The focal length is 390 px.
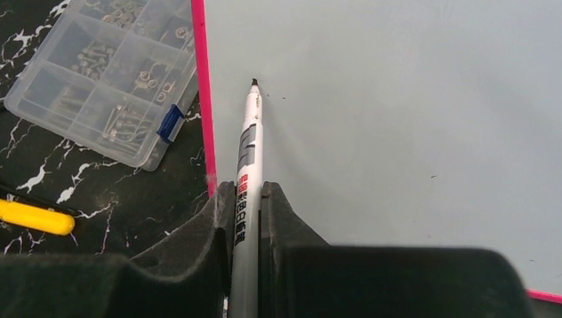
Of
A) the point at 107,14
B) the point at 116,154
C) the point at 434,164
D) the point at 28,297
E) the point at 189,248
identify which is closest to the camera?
the point at 28,297

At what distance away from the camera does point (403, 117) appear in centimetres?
19.4

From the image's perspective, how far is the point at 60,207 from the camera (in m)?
0.316

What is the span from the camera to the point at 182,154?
0.324 meters

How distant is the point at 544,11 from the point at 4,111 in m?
0.415

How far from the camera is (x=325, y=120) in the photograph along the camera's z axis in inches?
8.03

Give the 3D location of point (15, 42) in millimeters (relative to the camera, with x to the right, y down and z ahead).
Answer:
(-266, -117, 371)

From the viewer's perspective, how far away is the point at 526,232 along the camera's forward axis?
224 mm

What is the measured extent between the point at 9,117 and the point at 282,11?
31.0cm

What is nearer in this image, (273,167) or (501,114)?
(501,114)

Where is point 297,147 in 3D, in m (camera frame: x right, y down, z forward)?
(0.009, -0.007, 0.219)

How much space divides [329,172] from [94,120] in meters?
0.195

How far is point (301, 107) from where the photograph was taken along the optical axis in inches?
7.95

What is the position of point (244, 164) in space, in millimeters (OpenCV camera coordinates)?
(-14, 2, 151)

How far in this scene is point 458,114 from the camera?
187mm

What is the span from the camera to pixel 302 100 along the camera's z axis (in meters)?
0.199

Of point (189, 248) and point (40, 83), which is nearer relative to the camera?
point (189, 248)

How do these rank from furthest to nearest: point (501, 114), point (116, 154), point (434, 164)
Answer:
point (116, 154), point (434, 164), point (501, 114)

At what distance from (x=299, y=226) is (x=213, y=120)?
133 millimetres

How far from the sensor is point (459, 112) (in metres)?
0.187

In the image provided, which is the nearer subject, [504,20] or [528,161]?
[504,20]

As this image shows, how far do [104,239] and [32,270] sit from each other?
12.00 inches

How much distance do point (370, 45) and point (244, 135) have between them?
7.1cm
